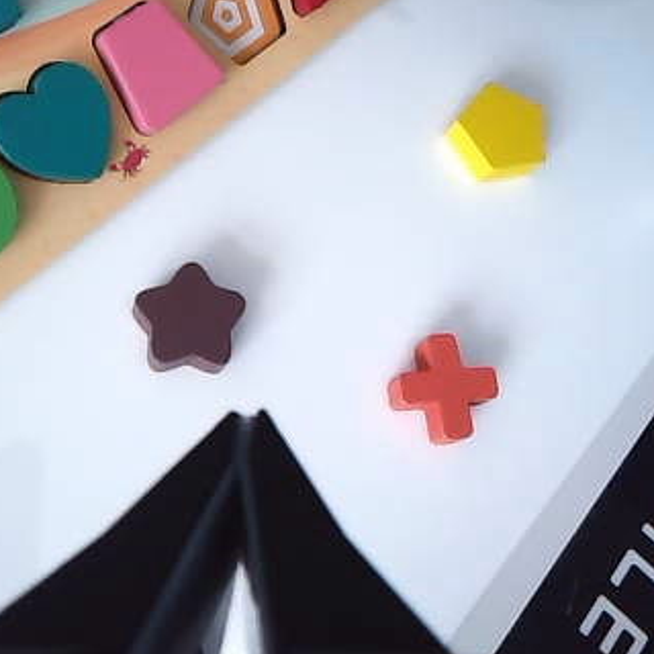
Operator: From this vantage point, how far off is the puzzle board seen at 66,254 in millimeters? No need to be exact.
Robot: Estimated at 279 mm.
Operator: Give me the side offset to the puzzle board seen at 66,254, measured from the fingertips. Use millimeters. No need to be exact.
Robot: Looks like 70 mm to the left.
